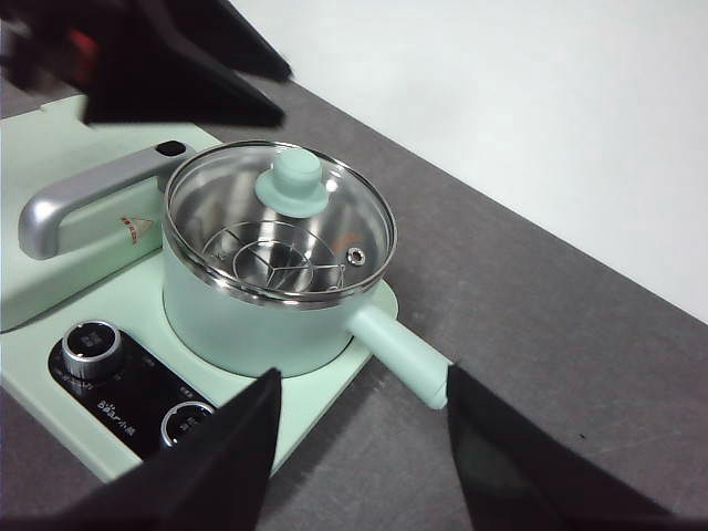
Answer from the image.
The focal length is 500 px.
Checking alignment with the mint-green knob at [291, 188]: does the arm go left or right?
Left, that's it.
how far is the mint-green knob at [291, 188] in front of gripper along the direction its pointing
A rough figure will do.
About 21 cm along the axis.
